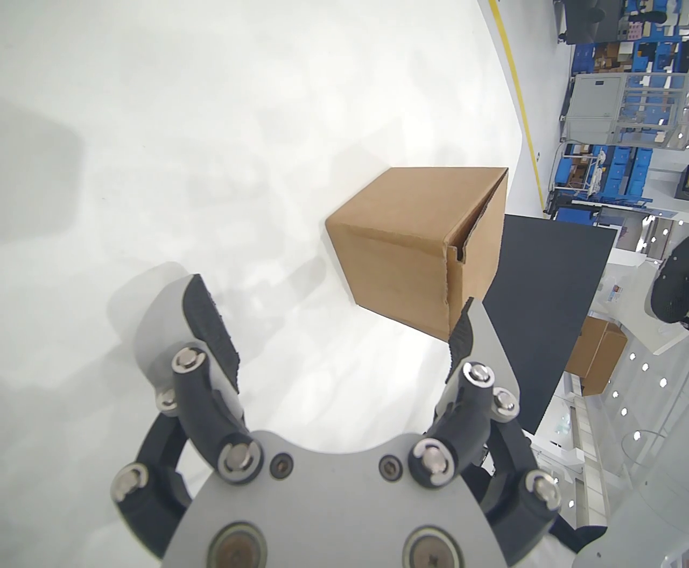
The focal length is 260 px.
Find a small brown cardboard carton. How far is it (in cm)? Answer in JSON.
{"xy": [417, 239], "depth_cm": 11.6}
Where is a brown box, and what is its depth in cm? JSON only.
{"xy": [599, 348], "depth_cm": 80.5}
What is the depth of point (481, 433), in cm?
6.8
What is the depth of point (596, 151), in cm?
483.2
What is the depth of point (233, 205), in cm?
11.9
